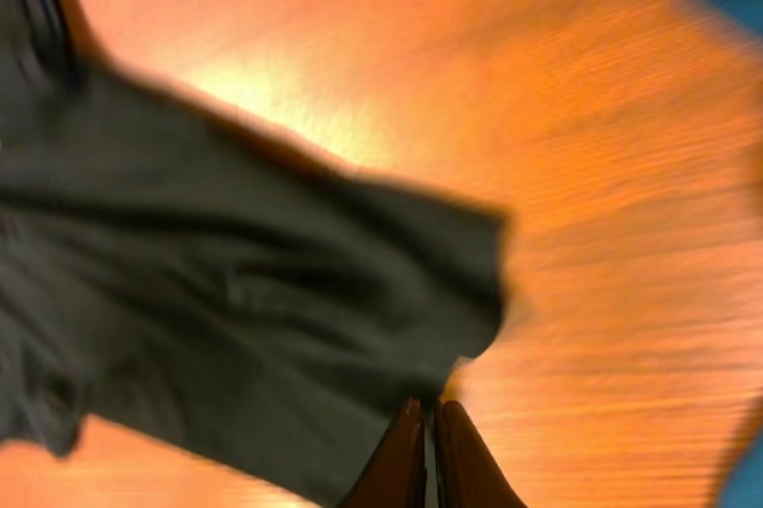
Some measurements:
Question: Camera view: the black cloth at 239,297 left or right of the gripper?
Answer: Left.

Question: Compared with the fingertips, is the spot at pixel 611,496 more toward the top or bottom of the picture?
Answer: Bottom.

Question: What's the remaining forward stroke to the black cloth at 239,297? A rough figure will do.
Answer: ~22 cm.

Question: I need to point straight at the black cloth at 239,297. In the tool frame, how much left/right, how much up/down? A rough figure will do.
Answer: 15 cm left, then 10 cm down.

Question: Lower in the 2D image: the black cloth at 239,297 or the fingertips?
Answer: The fingertips.

